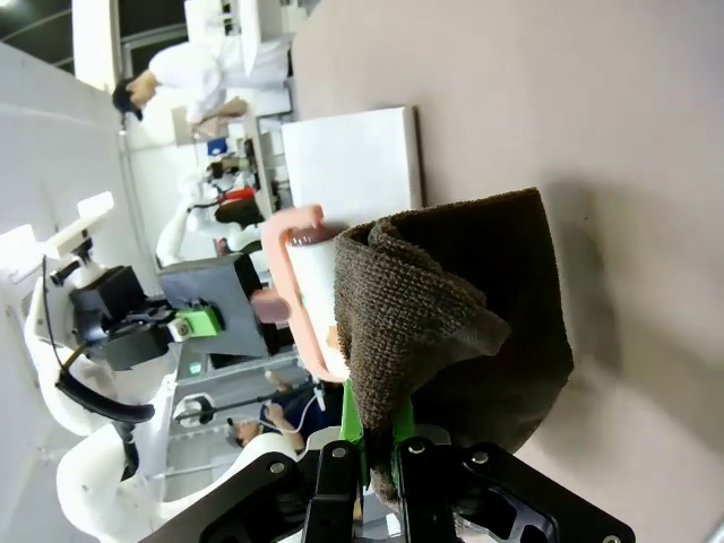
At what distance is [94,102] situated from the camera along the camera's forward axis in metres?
3.88

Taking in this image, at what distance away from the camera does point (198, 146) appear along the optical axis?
539.8 centimetres

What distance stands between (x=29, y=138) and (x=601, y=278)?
3635 millimetres

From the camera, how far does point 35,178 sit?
243.5 centimetres

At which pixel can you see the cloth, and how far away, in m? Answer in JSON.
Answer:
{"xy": [464, 307], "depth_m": 0.113}

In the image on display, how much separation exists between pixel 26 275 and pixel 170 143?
145.41 inches

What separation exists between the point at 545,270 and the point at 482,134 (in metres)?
0.10

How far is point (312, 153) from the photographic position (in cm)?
33.1

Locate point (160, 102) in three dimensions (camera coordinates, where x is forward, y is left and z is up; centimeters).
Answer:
(501.9, 287.7, 251.8)

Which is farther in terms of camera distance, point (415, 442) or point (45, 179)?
point (45, 179)

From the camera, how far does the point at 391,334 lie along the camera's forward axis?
0.12 meters

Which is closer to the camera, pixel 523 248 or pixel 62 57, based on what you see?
pixel 523 248

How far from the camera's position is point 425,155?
11.52 inches

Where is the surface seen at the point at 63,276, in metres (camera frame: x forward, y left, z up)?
(0.331, 0.292, 0.003)

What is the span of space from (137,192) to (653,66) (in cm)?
623.3

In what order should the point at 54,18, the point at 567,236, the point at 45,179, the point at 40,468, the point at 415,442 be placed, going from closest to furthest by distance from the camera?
the point at 415,442, the point at 567,236, the point at 40,468, the point at 45,179, the point at 54,18

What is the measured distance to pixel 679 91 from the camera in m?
0.10

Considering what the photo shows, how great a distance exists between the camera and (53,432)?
2008mm
